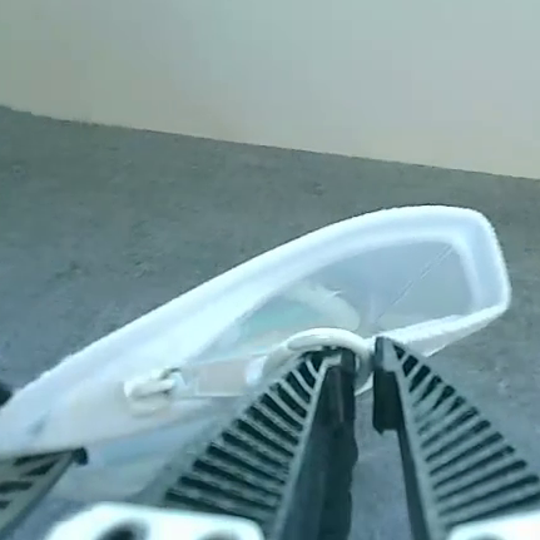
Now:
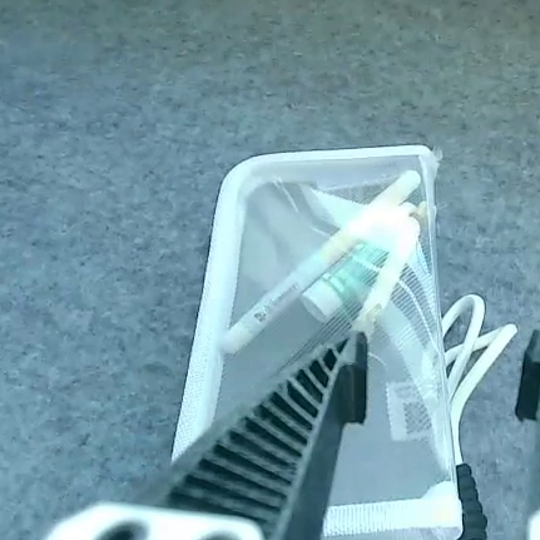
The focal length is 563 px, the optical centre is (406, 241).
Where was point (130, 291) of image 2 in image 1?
out of view
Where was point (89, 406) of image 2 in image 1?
out of view
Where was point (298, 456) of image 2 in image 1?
on the gripper
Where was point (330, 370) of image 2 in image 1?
on the gripper
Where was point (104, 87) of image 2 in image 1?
[47, 316]
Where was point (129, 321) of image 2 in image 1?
out of view
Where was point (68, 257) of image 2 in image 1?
out of view
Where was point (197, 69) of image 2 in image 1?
[150, 290]
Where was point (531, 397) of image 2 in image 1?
on the gripper
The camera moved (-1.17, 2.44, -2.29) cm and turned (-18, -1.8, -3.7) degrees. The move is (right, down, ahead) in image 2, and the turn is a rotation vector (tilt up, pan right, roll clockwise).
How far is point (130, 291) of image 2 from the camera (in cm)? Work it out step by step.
Match in image 1: out of view, so can't triangulate
Depth: about 30.5 cm
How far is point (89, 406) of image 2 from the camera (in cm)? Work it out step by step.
Match in image 1: out of view, so can't triangulate
Depth: about 26.8 cm
